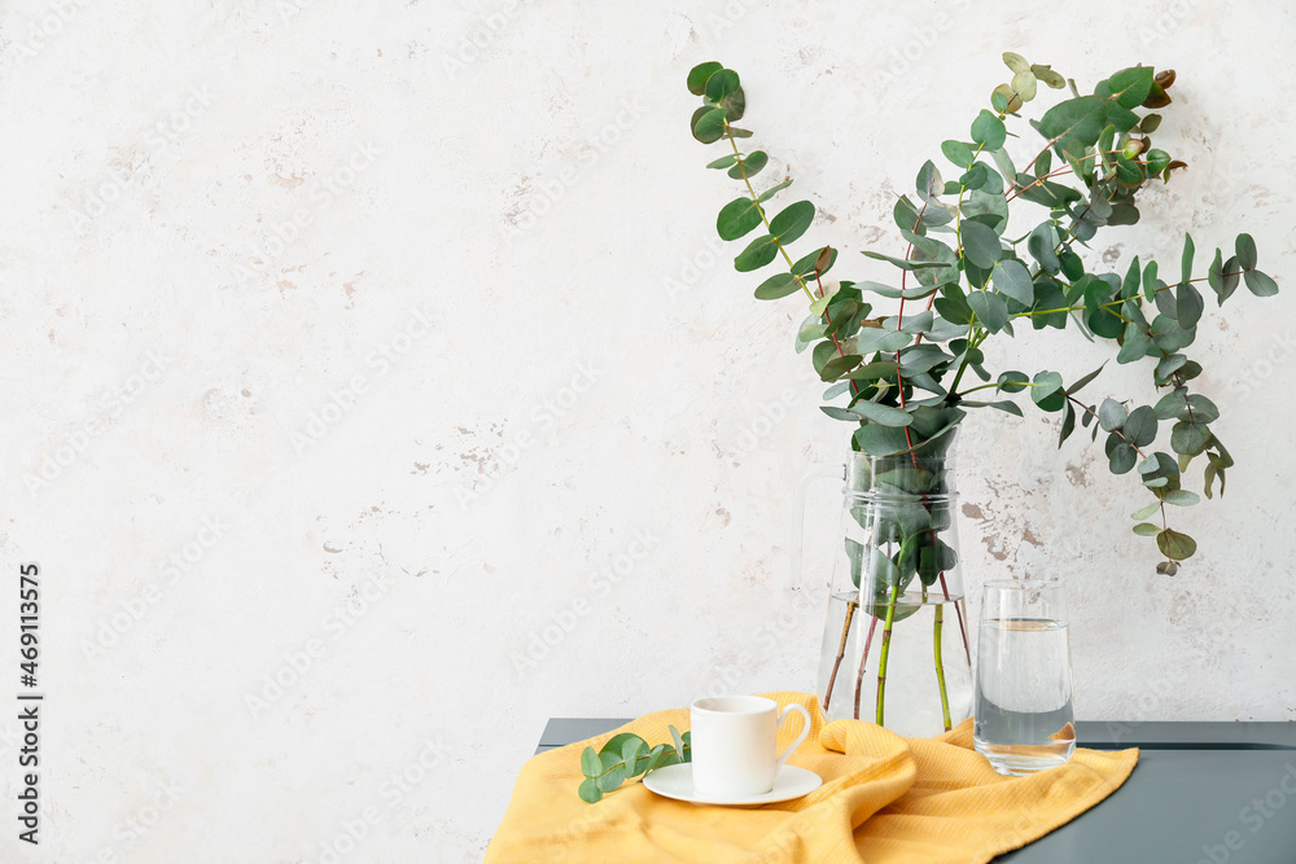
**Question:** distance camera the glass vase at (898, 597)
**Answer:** 0.933 m

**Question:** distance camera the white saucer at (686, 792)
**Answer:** 0.825 m

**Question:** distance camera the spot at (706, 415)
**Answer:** 1.082 m

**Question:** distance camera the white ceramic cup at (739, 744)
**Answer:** 0.815 m

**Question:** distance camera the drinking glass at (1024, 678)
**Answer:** 0.883 m

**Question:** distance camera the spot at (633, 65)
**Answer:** 1.076 m

